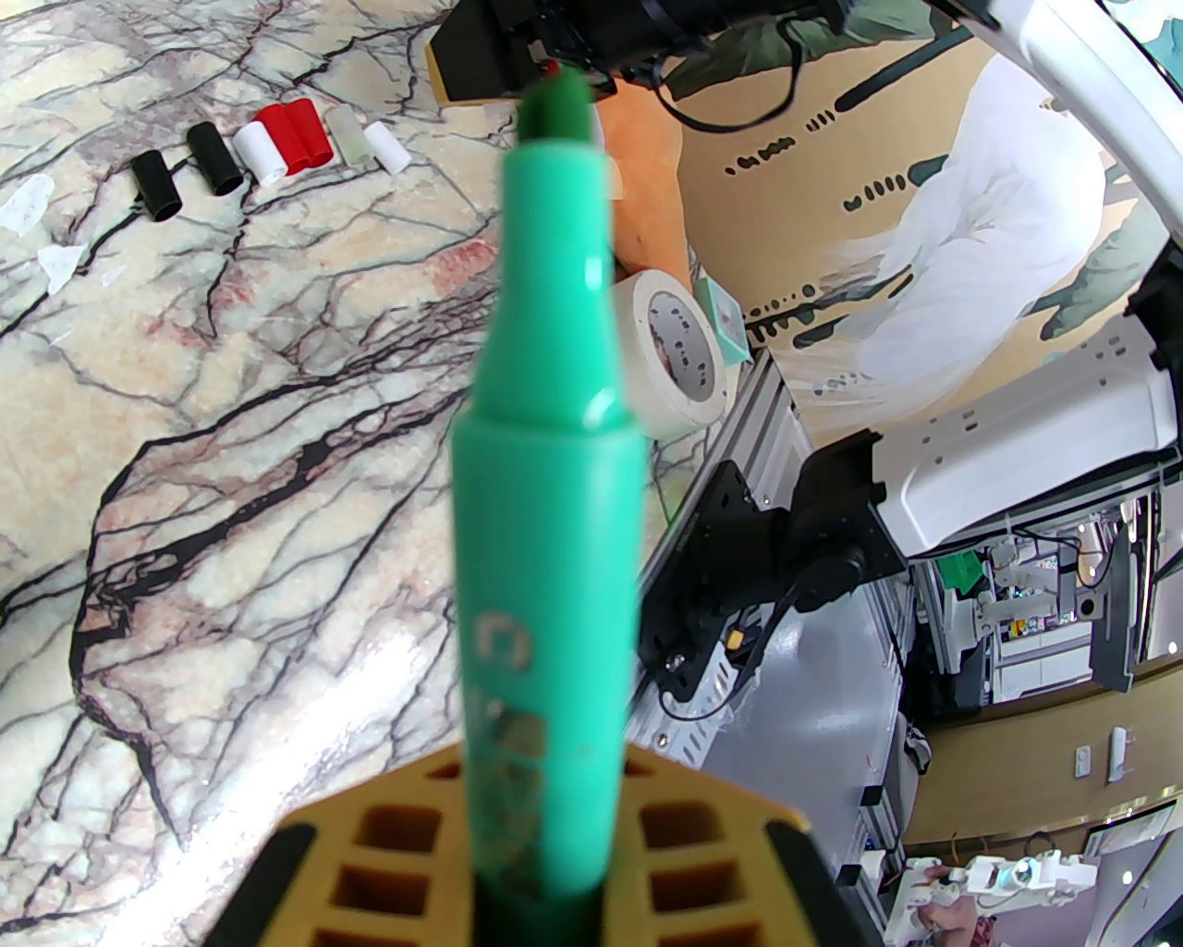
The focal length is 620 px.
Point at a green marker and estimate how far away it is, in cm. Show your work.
Position in the image: (548, 445)
Edge pixels: (455, 510), (640, 510)
Apparent size = 640 - 455 = 185 px
Physical size ≈ 1.3 cm
Depth = focal length × physical size / apparent size = 620 × 1.3 / 185 = 4.4 cm
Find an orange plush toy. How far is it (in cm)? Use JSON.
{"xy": [642, 136], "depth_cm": 39.1}
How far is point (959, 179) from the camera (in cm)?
43.5
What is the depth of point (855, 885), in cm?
47.4
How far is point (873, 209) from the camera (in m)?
0.501
